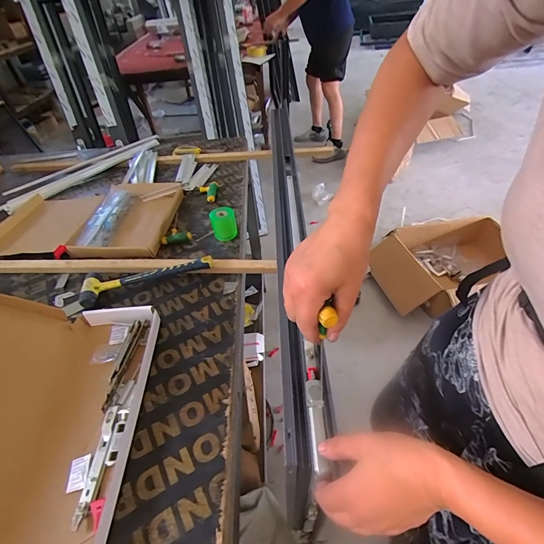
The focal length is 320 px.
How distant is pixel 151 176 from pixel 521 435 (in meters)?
1.037

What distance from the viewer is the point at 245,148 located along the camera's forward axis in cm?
111.3

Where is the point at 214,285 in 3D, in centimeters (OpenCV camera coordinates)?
(-11.6, 2.7, 64.5)

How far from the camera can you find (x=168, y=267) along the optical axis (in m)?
0.647

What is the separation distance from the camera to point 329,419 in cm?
38.0

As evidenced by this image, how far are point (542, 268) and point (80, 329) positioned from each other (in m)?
0.645

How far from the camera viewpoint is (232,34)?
153.8 centimetres

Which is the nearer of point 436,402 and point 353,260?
point 353,260

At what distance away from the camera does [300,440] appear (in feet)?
1.233

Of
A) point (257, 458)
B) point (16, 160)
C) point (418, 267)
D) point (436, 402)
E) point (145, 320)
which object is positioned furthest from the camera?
point (418, 267)

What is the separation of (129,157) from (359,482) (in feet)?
3.671

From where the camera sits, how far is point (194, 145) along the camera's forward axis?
3.701 feet

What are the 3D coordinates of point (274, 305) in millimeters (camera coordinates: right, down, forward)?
(13, 174, 1661)

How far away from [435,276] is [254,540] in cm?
146.4

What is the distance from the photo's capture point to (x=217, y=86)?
6.006ft

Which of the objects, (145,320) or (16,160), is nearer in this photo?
(145,320)

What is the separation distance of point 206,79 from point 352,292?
1842mm

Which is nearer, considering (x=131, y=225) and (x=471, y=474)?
(x=471, y=474)

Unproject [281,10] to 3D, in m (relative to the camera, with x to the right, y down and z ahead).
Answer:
(0.064, -1.776, 2.183)

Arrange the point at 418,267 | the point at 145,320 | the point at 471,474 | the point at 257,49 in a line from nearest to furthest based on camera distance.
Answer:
the point at 471,474
the point at 145,320
the point at 418,267
the point at 257,49

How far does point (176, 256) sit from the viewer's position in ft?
2.346

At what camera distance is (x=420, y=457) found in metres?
0.271

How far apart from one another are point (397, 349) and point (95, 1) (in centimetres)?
203.1
